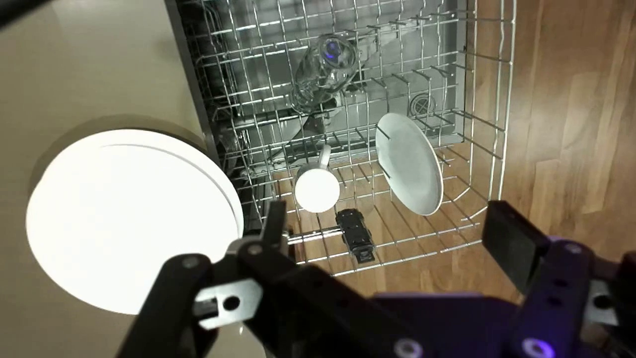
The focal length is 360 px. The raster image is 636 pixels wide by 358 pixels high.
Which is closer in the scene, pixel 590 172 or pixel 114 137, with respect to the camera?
pixel 114 137

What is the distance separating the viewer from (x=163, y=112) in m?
0.361

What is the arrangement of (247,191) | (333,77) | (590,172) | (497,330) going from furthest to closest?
(590,172), (247,191), (333,77), (497,330)

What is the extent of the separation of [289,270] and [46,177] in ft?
1.116

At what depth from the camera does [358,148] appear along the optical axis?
775 mm

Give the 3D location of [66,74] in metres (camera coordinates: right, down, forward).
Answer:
(-0.234, -0.097, 0.336)

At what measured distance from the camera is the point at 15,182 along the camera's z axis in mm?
367

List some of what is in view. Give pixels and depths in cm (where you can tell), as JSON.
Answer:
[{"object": "plate dryer", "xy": [505, 99]}, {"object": "white plate", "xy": [409, 163], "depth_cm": 66.4}, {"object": "white mug", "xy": [317, 190], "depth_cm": 65.8}, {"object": "clear glass", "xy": [326, 70]}]

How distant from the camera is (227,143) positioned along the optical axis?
2.270 ft

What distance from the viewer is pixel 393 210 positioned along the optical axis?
1.539 meters

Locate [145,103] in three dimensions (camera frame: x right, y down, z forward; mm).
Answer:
(-170, -75, 355)

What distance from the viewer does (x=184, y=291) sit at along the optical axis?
0.095 meters

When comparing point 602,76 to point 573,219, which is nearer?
point 602,76

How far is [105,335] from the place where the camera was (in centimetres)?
45.5

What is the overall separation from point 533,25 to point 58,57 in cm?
144.2

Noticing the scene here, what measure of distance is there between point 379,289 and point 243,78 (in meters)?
1.357

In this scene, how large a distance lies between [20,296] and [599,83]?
1.794 m

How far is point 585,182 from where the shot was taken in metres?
1.596
